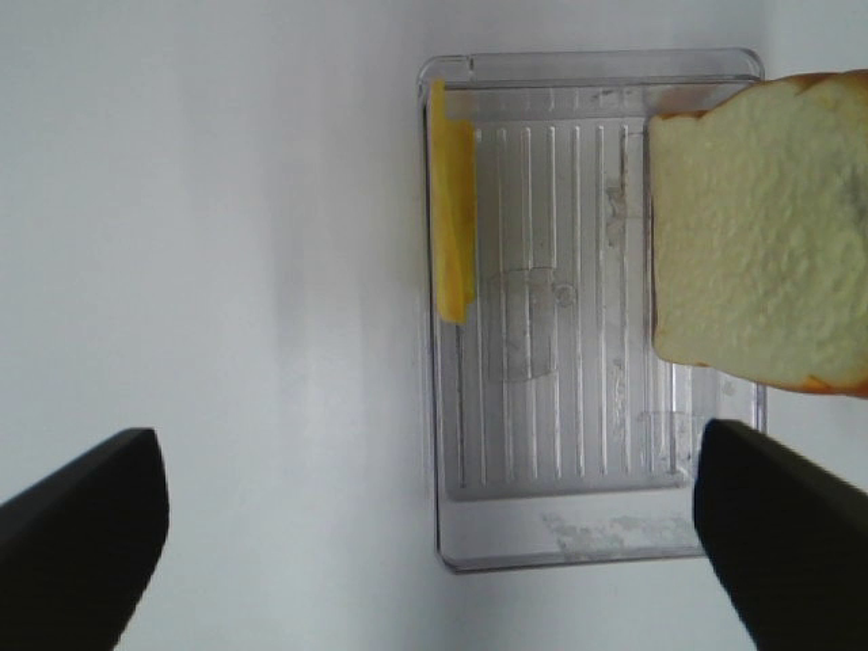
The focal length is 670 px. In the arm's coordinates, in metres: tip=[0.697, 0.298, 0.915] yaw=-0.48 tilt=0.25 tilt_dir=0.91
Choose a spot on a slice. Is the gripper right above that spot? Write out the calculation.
Slice: at (761, 176)
Spot straight below the gripper: (404, 319)
Gap right in the picture ≈ 0.117 m
Gap up in the picture ≈ 0.062 m
Picture right, in the arm's axes = (cos(yaw), sin(yaw)) = (cos(-0.48), sin(-0.48)) = (0.887, -0.462)
Picture up, in the arm's axes = (-sin(yaw), cos(yaw)) = (0.462, 0.887)
Move = gap right × picture right + gap up × picture up = 0.117 × (0.887, -0.462) + 0.062 × (0.462, 0.887) = (0.132, 0.001) m
Goal = tip + move = (0.697, 0.298) + (0.132, 0.001) = (0.829, 0.299) m
Length of the move = √(0.132² + 0.001²) = 0.132 m
Lined up (within 0.02 m)? 0.132 ≥ 0.02, so no
